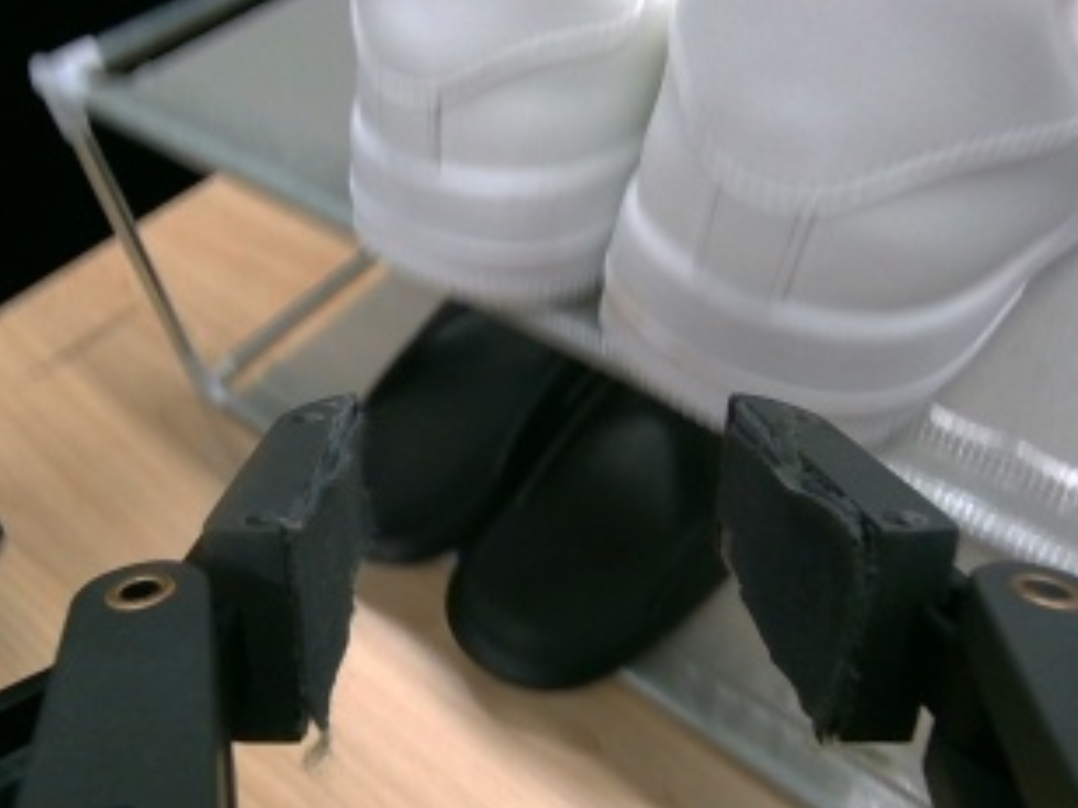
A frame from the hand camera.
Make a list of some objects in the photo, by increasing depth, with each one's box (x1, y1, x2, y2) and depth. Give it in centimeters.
1. black slipper: [448, 378, 728, 689], 33.8 cm
2. black slipper: [360, 304, 588, 563], 38.4 cm

